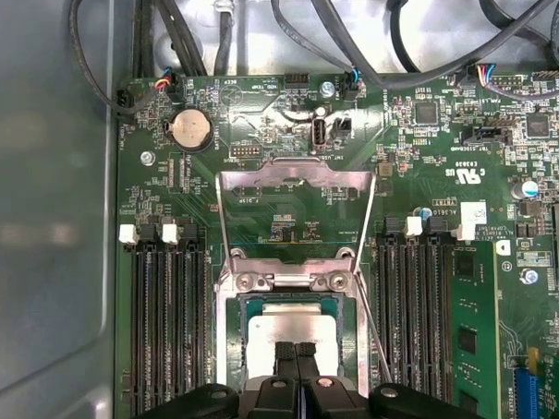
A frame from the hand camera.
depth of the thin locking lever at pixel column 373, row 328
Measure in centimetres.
18.1
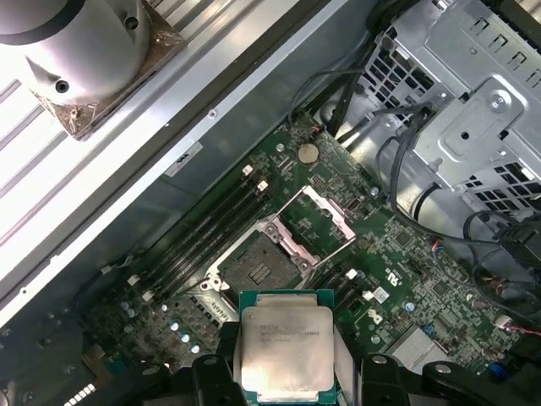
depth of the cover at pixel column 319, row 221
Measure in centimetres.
32.5
